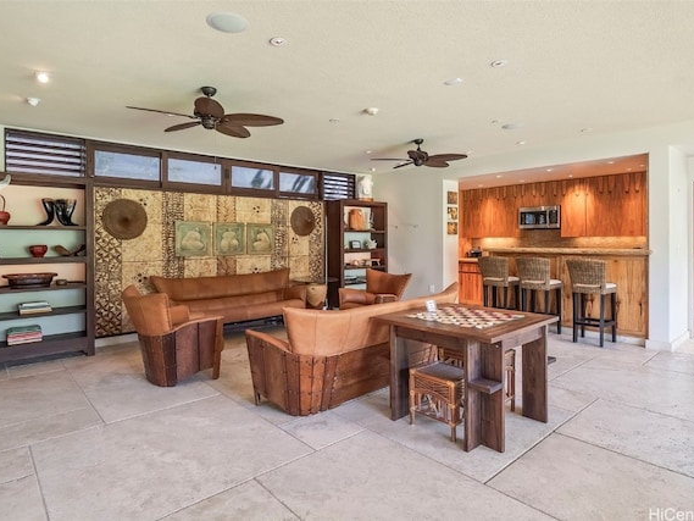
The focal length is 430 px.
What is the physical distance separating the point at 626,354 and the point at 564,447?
290 cm

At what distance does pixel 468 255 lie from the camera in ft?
31.4

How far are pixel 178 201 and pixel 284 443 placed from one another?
4516 mm

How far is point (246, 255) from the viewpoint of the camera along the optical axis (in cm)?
705

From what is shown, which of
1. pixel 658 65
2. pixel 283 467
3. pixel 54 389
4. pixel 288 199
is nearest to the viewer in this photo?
pixel 283 467

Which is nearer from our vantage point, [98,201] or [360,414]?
[360,414]

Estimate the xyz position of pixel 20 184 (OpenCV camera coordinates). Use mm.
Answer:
(-3842, -891, 5168)

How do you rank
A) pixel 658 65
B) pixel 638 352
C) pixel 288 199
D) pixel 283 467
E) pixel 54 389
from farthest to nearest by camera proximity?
1. pixel 288 199
2. pixel 638 352
3. pixel 54 389
4. pixel 658 65
5. pixel 283 467

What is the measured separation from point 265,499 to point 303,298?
446cm

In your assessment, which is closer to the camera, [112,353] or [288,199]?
[112,353]

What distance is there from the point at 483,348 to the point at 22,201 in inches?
218

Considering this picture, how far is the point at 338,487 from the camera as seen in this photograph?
2.40 meters

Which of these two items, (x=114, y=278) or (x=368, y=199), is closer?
(x=114, y=278)

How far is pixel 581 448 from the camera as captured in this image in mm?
2767

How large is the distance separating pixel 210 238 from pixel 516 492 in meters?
5.54

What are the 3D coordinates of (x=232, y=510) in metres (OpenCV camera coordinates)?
(-0.59, 1.28, 2.22)

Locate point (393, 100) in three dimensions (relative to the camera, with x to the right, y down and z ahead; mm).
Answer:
(455, -1556, 4172)

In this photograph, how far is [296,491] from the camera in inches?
93.5

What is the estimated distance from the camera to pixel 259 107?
4397 millimetres

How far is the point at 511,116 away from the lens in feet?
15.3

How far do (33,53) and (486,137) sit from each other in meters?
4.77

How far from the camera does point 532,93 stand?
3.93 meters

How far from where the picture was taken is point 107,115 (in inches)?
183
